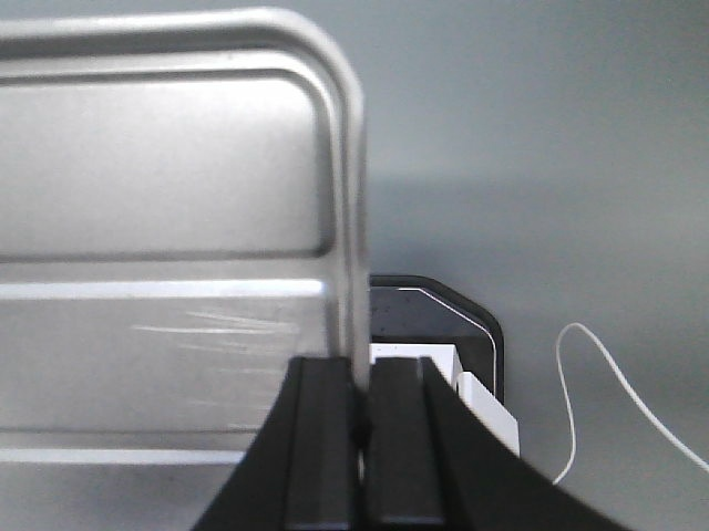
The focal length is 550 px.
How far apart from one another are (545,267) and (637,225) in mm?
165

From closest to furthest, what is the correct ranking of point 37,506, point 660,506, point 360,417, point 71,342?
point 360,417
point 71,342
point 37,506
point 660,506

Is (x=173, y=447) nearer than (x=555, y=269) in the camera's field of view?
Yes

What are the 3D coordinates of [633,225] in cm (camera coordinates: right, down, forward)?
(46.6, -3.7, 92.0)

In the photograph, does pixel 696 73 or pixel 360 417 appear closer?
pixel 360 417

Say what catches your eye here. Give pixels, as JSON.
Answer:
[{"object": "white block", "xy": [441, 353]}, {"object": "thin white cable", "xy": [595, 339]}]

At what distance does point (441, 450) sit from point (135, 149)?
8.2 centimetres

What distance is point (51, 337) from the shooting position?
0.409 ft

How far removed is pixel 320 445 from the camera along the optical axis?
8.7 cm

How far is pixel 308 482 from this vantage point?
79 millimetres

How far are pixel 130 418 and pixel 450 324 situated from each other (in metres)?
0.771

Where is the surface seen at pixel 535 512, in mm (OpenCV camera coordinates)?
(22, 33, 68)

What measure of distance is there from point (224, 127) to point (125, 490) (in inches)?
4.05

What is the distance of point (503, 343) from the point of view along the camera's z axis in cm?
89.4

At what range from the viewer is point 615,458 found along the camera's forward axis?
3.525 feet

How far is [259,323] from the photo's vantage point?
0.121 metres

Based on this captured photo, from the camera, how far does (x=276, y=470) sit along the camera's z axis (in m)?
0.077

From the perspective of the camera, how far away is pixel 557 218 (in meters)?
0.978
